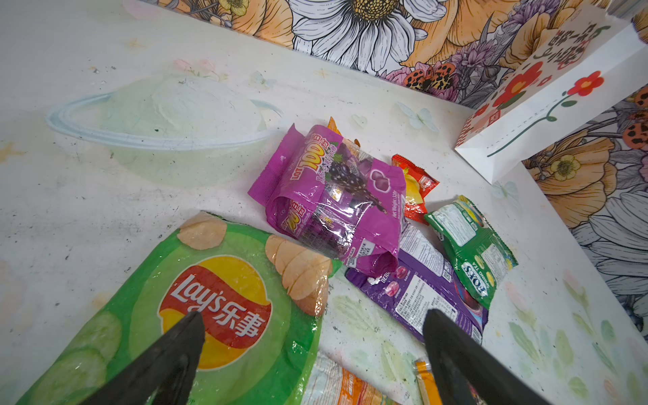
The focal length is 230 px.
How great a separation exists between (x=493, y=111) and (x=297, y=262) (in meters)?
0.548

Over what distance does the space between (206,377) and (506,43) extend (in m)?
0.851

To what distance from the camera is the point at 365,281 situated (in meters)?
0.265

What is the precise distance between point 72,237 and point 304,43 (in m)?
0.519

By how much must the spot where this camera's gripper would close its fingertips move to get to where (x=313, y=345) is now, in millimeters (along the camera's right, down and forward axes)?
(-3, 56, 77)

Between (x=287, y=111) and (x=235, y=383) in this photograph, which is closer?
(x=235, y=383)

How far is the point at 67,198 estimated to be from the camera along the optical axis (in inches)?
8.36

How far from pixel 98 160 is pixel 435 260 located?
15.80 inches

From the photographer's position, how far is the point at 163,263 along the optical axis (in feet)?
0.580

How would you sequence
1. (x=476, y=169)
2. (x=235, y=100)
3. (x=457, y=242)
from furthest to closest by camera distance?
(x=476, y=169)
(x=235, y=100)
(x=457, y=242)

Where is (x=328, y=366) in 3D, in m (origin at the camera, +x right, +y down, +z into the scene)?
(0.010, 0.139, 0.199)

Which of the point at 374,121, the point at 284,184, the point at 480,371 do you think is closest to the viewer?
the point at 480,371

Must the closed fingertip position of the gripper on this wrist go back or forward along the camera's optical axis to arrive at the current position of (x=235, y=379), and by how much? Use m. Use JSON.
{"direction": "forward", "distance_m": 0.059}

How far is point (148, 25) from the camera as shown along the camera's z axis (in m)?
0.377

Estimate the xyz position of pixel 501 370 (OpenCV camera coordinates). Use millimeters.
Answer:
(52, 46, 64)

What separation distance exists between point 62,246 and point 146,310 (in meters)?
0.108

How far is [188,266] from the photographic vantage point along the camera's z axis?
180 mm

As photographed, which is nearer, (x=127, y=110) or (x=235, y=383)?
(x=235, y=383)

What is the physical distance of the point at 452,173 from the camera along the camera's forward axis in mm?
469

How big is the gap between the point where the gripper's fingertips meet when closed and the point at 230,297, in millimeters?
108

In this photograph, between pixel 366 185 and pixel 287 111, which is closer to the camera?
pixel 366 185

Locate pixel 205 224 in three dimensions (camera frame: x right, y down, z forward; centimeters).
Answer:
(-9.7, 2.3, 19.8)

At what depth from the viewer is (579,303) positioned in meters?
0.395

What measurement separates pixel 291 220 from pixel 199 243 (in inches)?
3.45

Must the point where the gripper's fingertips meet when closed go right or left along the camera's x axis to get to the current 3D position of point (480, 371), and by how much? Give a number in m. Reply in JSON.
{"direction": "right", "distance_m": 0.047}

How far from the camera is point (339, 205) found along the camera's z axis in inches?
9.16

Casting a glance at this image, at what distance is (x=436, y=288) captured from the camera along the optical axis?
26.7 centimetres
